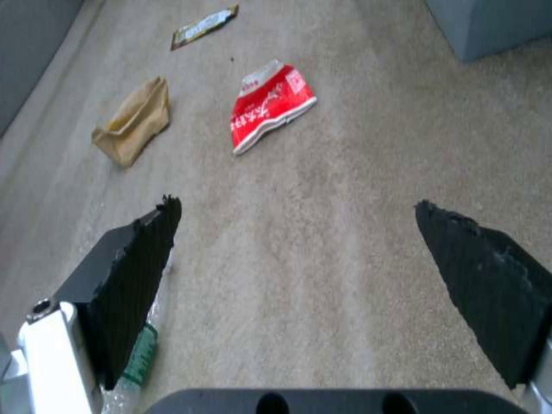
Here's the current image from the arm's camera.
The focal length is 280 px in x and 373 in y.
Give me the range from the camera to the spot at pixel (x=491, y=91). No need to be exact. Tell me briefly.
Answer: 411 millimetres or so.
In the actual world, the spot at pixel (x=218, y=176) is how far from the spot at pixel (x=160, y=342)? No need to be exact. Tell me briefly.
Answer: Estimated: 230 millimetres.
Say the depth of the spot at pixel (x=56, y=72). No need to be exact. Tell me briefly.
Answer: Approximately 1031 millimetres.
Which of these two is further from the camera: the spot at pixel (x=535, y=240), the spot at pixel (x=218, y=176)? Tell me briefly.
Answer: The spot at pixel (x=218, y=176), I'd say.
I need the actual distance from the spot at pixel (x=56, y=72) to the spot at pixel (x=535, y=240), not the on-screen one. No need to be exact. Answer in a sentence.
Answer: It's about 1383 millimetres.
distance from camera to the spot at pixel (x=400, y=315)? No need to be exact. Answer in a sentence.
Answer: It's 319 millimetres away.
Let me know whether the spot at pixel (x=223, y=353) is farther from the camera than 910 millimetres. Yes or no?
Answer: no
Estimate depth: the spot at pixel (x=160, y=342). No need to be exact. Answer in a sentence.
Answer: It's roughly 400 millimetres from the lens.
